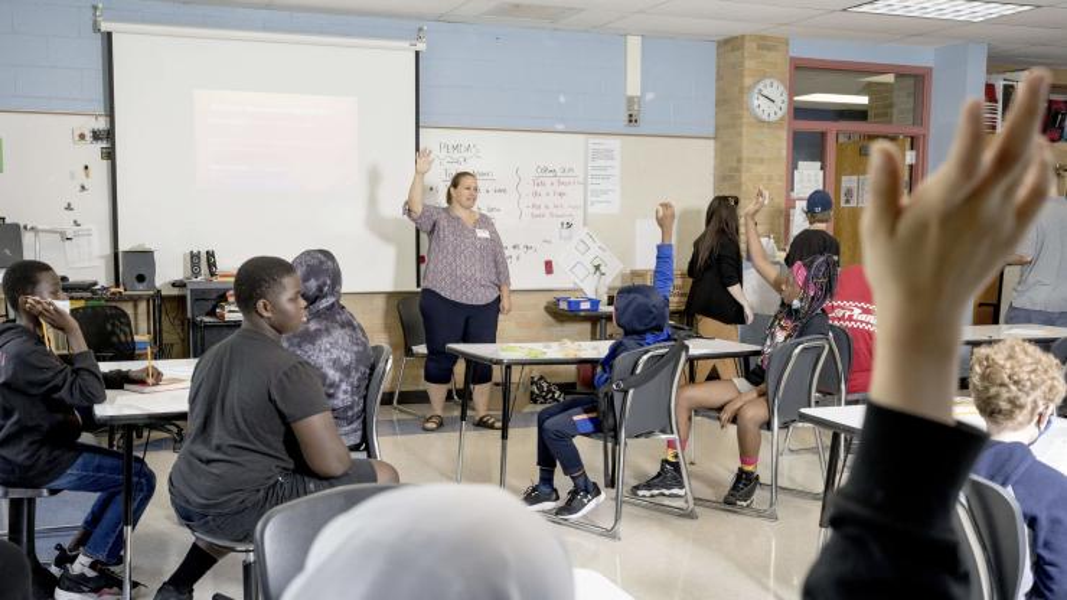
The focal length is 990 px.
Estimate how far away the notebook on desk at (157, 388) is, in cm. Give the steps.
Opposite edges: (124, 390), (190, 381)
Physical size ≈ 22.9 cm
Size in pixels = √((190 - 124)² + (390 - 381)²) = 67 px
Depth = focal length × physical size / size in pixels = 990 × 22.9 / 67 = 338.4 cm
